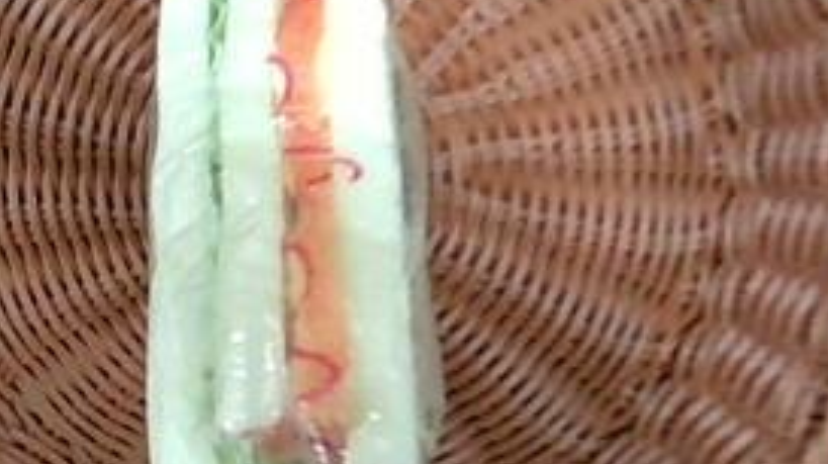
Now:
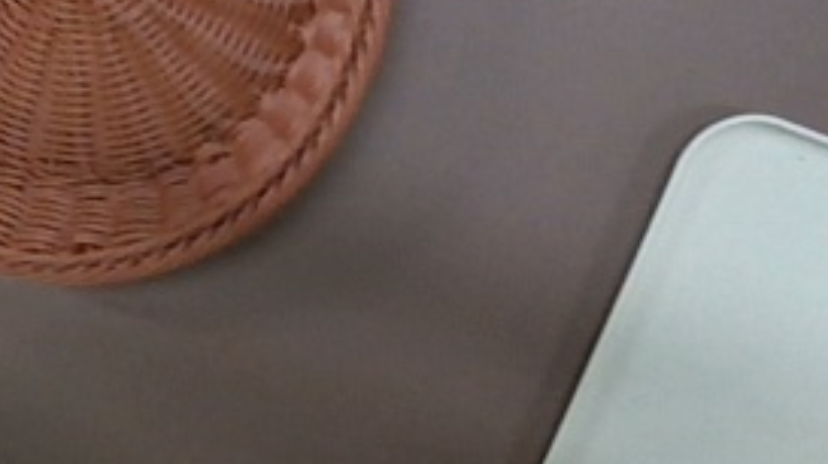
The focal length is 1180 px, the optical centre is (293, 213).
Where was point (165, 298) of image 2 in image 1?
out of view
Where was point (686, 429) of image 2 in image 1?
out of view
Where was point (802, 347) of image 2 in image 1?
out of view
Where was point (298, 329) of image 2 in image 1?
out of view
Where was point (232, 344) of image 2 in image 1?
out of view
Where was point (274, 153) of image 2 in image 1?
out of view
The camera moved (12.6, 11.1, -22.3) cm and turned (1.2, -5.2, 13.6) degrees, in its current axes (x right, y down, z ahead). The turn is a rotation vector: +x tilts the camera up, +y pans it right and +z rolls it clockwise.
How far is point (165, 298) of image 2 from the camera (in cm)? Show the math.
Same point in image 1: out of view, so can't triangulate
Depth by eye ≈ 57.7 cm
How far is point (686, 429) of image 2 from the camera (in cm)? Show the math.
Same point in image 1: out of view, so can't triangulate
Depth by eye ≈ 55.5 cm
